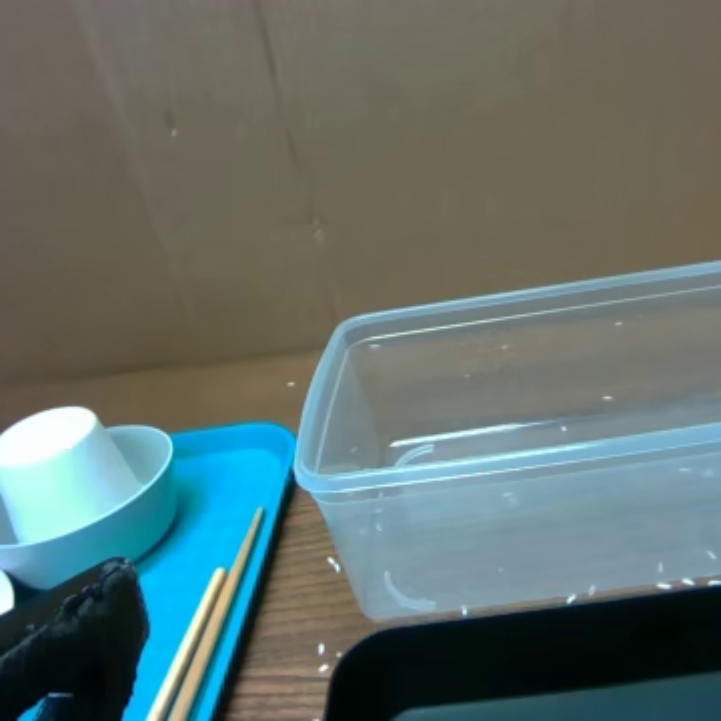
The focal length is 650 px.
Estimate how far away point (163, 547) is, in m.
0.400
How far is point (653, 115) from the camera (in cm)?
54.0
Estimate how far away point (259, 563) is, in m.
0.362
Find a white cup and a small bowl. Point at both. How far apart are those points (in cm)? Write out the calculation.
White cup: pixel (63, 473), depth ≈ 36.0 cm
Small bowl: pixel (45, 561), depth ≈ 35.1 cm
Gap in the image plane ≈ 4.7 cm
Depth gap = 36.0 − 35.1 = 0.9 cm
Distance = √(gap in the image plane² + depth gap²) = √(4.7² + 0.9²) = 4.8 cm
